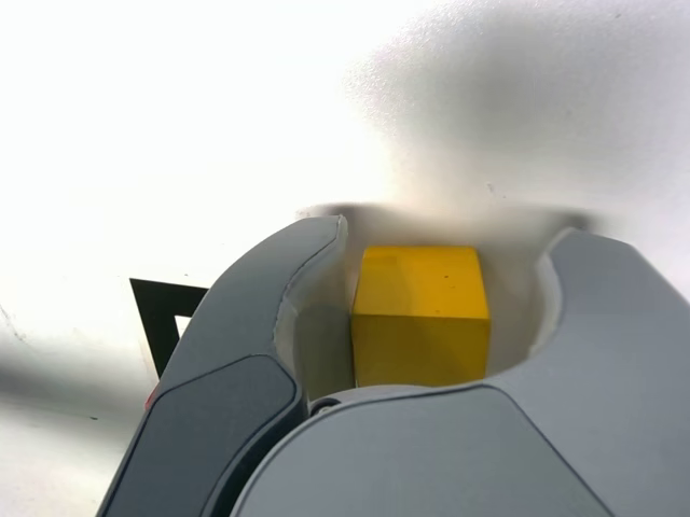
Query: What distance is the yellow cube at [422, 318] from the camera at? Reply in plain English.
Result: The depth is 11.8 cm.
Query: From the camera's point of view, is the spot at pixel [248, 158] or the spot at pixel [170, 409] farther away? Reply in plain English.
Result: My answer is the spot at pixel [248, 158].
Query: What's the distance from my viewpoint to the spot at pixel [41, 92]? Reply in plain English.
Result: It's 14.5 cm away.
Query: Distance between the yellow cube at [422, 318] and the spot at pixel [544, 241] please
Reply in plain English.
Result: Somewhere around 5.8 cm.
